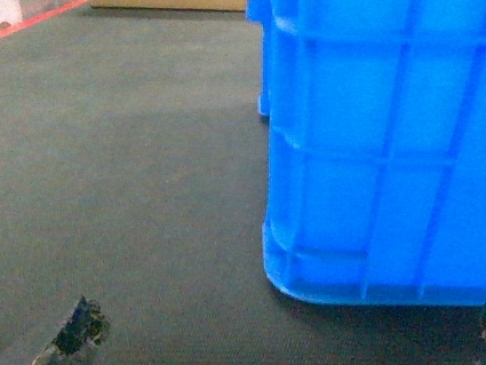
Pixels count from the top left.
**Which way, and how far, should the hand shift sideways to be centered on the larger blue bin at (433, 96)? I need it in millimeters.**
Looks like 66 mm to the right.

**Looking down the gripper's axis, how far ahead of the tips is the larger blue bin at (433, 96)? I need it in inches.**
Something like 4.3 in.

